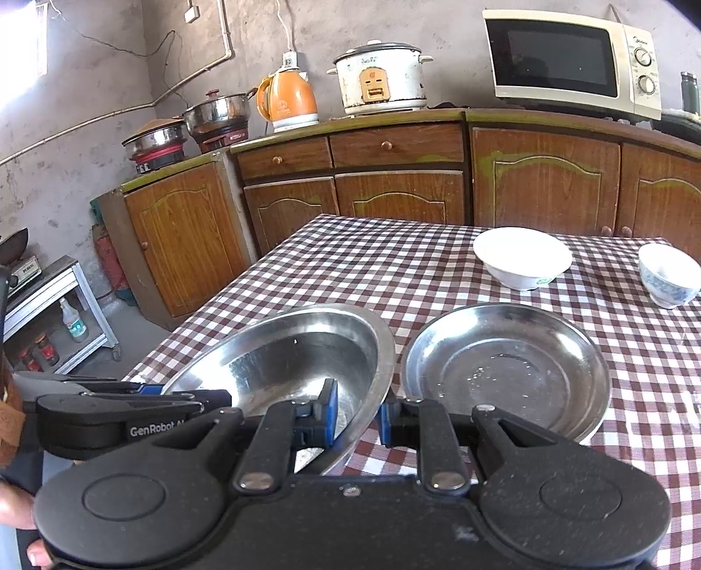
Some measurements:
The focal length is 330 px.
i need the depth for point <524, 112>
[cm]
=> Close to 56.1 cm.
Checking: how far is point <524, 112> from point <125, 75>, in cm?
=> Estimated: 231.5 cm.
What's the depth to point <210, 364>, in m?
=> It's 0.195 m away.
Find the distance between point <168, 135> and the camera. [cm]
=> Around 111.3 cm.
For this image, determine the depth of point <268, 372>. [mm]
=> That's 199 mm.
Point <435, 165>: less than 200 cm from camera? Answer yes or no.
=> Yes.
